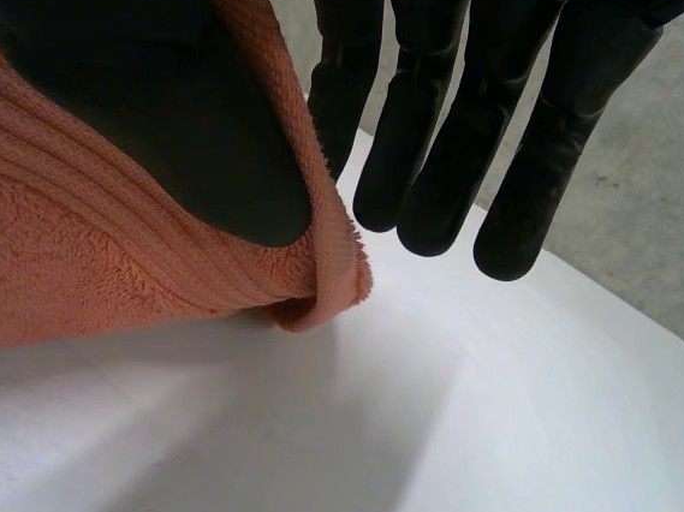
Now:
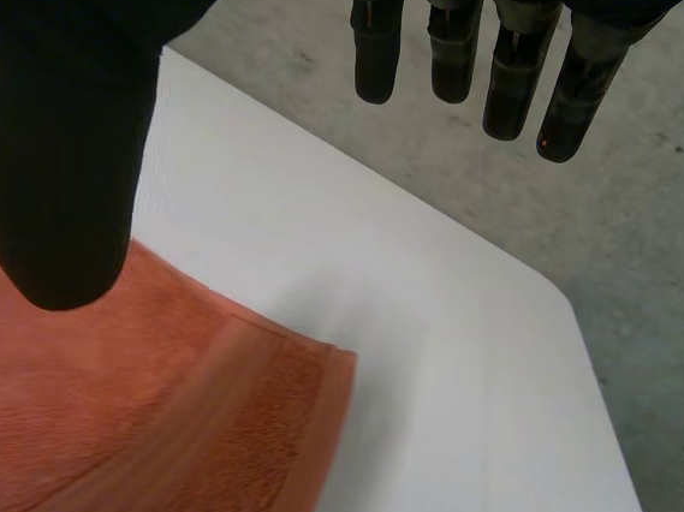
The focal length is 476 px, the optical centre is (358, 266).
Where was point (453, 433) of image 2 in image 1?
[649, 498]
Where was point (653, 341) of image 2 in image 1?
out of view
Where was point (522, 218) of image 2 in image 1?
[668, 281]
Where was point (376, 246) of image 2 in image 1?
[533, 298]
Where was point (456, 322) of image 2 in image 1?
[621, 382]
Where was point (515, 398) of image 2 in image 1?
out of view
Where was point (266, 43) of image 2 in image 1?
hidden
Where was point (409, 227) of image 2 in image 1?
[555, 282]
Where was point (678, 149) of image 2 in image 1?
out of view
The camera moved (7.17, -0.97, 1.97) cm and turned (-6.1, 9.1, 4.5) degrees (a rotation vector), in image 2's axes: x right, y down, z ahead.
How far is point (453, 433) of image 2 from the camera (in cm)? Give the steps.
Match in image 1: (649, 498)
Lens distortion: small
Without the rotation = (649, 498) rotated by (6.1, -9.1, -4.5) degrees = (558, 405)
Shift in x = 558 - 453 = 105 px
Pixels from centre = 558 - 358 = 200 px
Depth = (focal length * move right - pixels from centre * move ahead) / shift = (476 * 7.17 - 200 * 1.97) / 105 = (3412.92 - 394) / 105 = 3018.92 / 105 = 28.8 cm
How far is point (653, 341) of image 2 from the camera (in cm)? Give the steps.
Match in image 1: out of view, so can't triangulate
Depth ~ 62.8 cm
